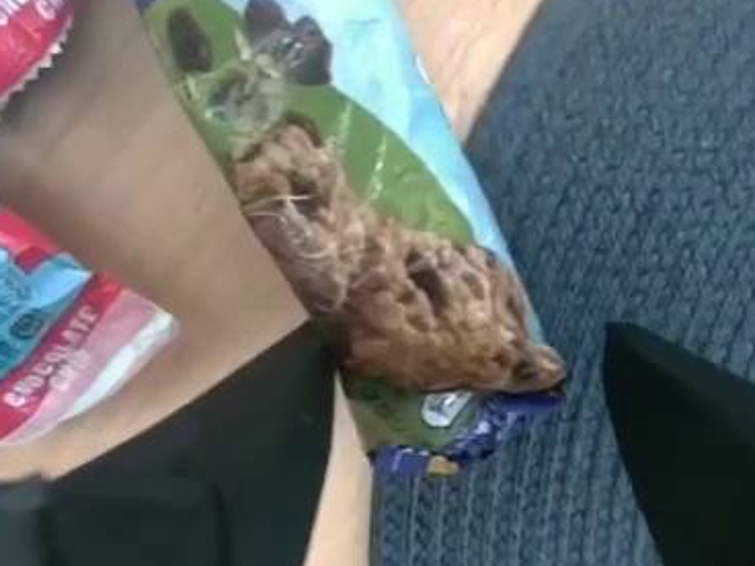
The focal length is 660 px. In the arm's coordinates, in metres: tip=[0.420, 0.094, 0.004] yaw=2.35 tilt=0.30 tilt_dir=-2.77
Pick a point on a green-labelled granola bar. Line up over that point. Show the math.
Green-labelled granola bar: pixel (360, 195)
Spot straight below the gripper: (466, 367)
Gap right in the picture ≈ -0.019 m
Gap up in the picture ≈ 0.028 m
Picture right, in the arm's axes = (cos(yaw), sin(yaw)) = (cos(2.35), sin(2.35)) = (-0.703, 0.711)
Picture up, in the arm's axes = (-sin(yaw), cos(yaw)) = (-0.711, -0.703)
Move = gap right × picture right + gap up × picture up = -0.019 × (-0.703, 0.711) + 0.028 × (-0.711, -0.703) = (-0.007, -0.033) m
New position = tip + move = (0.420, 0.094) + (-0.007, -0.033) = (0.413, 0.061) m
Length of the move = √((-0.007)² + (-0.033)²) = 0.034 m
Already lined up (within 0.02 m)? 0.034 ≥ 0.02, so no
